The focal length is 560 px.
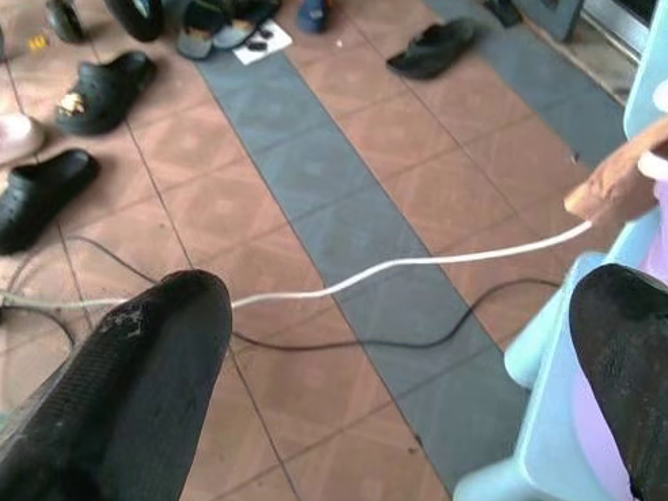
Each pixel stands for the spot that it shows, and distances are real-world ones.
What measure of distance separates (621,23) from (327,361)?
0.945 metres

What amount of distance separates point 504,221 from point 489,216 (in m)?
0.029

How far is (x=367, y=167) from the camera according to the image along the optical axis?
106.8cm

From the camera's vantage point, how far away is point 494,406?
843 mm

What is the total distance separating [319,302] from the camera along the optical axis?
37.47 inches

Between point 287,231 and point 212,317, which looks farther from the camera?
point 287,231

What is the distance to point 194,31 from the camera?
1.247 metres

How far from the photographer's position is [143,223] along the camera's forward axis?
3.426ft

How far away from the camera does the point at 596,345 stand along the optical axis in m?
0.091

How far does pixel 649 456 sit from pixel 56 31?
4.773ft

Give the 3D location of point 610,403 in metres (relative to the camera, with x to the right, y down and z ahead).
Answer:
(0.045, 0.025, 0.085)

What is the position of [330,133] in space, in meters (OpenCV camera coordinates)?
(-0.005, -0.234, 1.115)

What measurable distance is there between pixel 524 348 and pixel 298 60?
78.9 cm

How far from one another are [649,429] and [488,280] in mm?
897

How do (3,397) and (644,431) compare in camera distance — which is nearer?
(644,431)

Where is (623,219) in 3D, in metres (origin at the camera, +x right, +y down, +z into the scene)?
(0.222, -0.024, 0.404)

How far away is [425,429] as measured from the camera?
2.753 ft

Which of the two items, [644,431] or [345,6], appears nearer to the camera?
[644,431]

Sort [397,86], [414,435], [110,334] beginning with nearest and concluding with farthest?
[110,334] → [414,435] → [397,86]

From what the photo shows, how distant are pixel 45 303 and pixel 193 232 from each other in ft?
0.911

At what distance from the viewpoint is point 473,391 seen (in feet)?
2.815

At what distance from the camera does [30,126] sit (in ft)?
3.716

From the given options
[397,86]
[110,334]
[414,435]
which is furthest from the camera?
[397,86]
